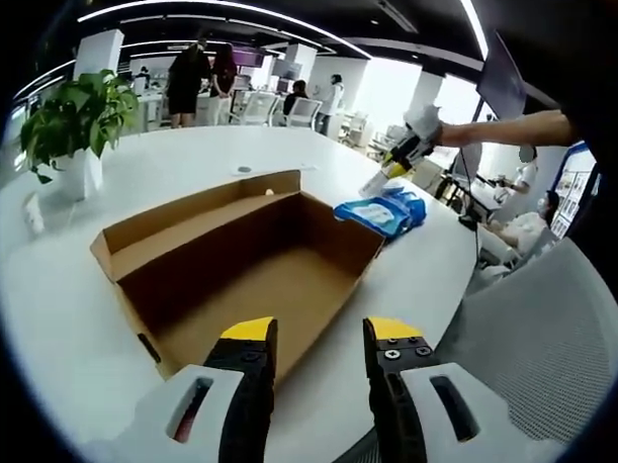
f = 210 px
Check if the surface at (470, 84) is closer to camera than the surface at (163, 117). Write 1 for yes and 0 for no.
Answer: 0
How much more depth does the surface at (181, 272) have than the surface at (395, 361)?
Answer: 14cm.
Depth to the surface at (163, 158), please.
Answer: 53cm.
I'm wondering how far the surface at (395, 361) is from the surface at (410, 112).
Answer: 46cm.
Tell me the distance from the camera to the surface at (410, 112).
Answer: 36cm.
